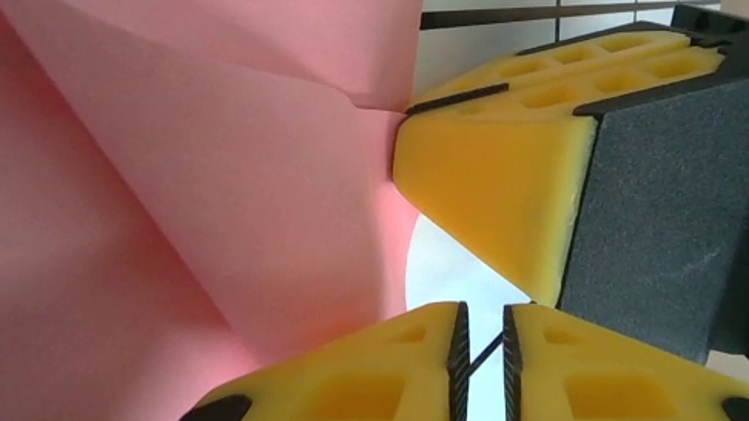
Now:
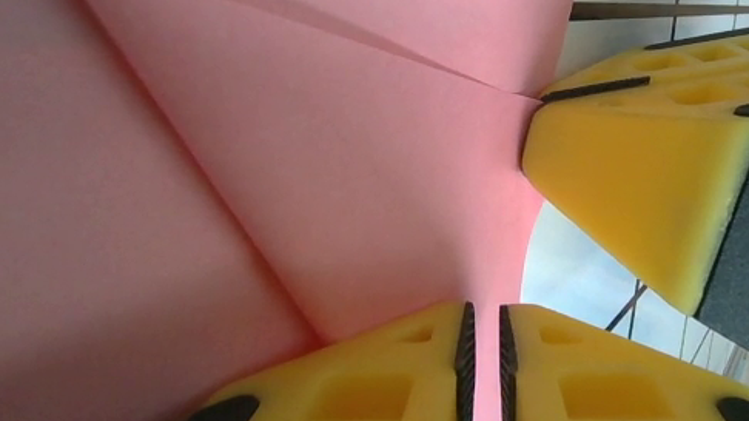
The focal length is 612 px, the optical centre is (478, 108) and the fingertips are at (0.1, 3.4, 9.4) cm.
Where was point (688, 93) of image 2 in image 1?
[541, 96]
